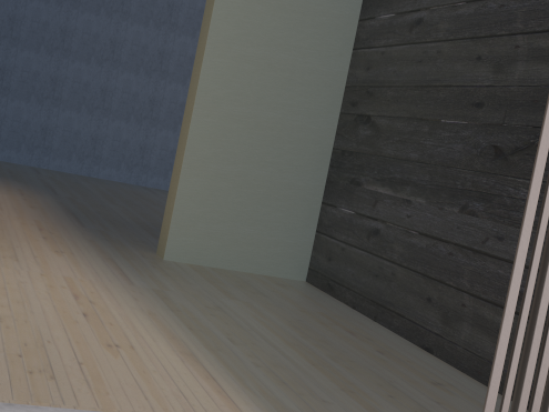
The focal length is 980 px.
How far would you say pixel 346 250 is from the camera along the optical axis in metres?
4.89

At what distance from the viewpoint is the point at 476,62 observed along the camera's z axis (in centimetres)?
394

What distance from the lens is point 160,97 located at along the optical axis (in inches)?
405

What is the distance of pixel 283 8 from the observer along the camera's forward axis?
513cm

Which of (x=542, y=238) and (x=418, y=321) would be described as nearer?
(x=542, y=238)

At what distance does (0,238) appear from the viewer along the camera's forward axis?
4.75 metres

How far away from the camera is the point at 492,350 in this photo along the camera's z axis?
3.48m

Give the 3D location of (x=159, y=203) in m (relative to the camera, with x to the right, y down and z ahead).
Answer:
(-0.99, -0.02, 8.54)

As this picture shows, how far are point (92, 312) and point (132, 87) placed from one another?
6.98m

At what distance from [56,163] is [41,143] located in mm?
244

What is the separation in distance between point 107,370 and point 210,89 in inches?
102

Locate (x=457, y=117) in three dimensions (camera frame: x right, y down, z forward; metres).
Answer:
(0.76, -0.37, 4.02)

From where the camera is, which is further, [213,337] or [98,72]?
[98,72]

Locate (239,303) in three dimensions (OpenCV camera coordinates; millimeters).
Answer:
(-149, 415, 4211)

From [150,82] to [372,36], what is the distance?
5508 mm

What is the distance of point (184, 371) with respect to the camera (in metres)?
2.87

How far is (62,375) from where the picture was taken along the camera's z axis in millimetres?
2580

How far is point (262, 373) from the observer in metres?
3.02

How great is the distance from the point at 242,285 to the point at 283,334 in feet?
3.44

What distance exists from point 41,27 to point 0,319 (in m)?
7.25

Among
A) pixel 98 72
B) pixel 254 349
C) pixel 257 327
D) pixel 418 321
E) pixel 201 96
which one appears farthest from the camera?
pixel 98 72

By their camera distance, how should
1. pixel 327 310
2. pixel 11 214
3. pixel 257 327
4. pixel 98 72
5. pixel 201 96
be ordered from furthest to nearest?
pixel 98 72
pixel 11 214
pixel 201 96
pixel 327 310
pixel 257 327
